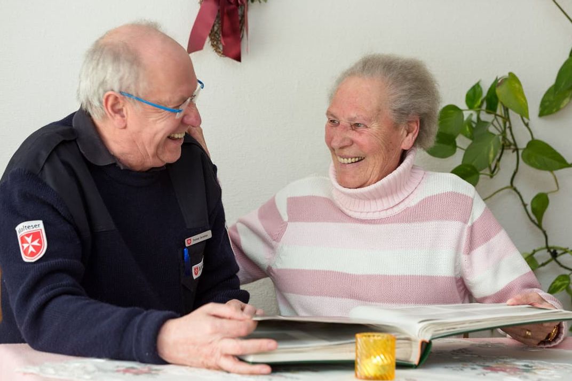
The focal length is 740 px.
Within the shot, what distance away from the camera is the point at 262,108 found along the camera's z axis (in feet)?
7.88

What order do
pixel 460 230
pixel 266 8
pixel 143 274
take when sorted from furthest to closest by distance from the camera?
pixel 266 8 → pixel 460 230 → pixel 143 274

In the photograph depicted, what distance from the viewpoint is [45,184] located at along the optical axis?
4.34 ft

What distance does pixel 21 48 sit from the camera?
2135mm

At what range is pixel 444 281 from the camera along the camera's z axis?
187cm

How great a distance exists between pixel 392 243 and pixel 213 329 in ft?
3.01

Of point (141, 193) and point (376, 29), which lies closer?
point (141, 193)

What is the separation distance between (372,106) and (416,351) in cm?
98

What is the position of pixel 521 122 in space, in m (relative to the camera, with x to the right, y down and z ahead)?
(0.84, -0.24, 2.65)

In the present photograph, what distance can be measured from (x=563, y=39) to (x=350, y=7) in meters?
0.80

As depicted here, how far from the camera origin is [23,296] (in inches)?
47.6

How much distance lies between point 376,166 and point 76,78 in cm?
93

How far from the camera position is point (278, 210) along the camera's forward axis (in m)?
2.08

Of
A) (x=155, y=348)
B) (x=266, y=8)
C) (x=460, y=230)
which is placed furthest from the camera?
(x=266, y=8)

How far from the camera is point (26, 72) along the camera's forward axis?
2.14 metres

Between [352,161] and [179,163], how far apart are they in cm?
56

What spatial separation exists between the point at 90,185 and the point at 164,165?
8.8 inches

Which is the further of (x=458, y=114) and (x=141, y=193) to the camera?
(x=458, y=114)

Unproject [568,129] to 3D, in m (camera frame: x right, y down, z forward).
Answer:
(1.02, -0.22, 2.66)

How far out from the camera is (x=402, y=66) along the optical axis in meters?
2.04

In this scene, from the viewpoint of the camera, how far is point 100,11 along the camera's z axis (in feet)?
7.22

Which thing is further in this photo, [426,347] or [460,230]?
[460,230]

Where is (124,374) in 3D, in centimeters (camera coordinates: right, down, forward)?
(-22, 26, 103)
